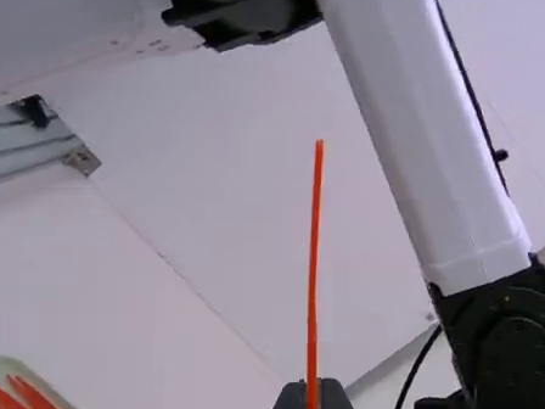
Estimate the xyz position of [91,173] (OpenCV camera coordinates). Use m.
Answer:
(-0.302, -0.051, 0.833)

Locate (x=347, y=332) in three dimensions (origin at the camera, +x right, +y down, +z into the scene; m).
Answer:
(0.142, 0.243, 0.885)

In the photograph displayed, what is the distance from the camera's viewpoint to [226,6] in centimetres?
25.4

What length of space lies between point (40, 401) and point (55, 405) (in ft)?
0.055

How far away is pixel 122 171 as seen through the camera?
2.722 feet

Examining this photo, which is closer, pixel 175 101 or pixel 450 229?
pixel 450 229

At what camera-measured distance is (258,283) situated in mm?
866

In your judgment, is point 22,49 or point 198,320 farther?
point 198,320

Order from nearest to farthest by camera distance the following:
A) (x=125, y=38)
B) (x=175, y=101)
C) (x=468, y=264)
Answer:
(x=468, y=264)
(x=125, y=38)
(x=175, y=101)

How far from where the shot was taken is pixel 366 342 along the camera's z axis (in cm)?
88.9

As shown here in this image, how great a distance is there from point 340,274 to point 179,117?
1.269 feet

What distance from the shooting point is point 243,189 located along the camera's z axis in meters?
0.827

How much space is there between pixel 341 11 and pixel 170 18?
0.293ft

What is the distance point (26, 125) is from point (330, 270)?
529 millimetres

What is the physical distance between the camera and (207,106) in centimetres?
79.7

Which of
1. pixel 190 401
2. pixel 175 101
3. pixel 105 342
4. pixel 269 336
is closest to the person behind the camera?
pixel 105 342

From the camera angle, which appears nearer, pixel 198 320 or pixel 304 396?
pixel 304 396

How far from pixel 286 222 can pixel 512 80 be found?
44.3 cm

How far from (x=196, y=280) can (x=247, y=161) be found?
0.776ft

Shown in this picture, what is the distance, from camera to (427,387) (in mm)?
799

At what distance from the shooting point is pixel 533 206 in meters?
0.807

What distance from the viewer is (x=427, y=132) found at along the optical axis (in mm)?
238

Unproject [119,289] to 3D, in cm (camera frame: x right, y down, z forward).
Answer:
(-21.7, 12.1, 69.5)
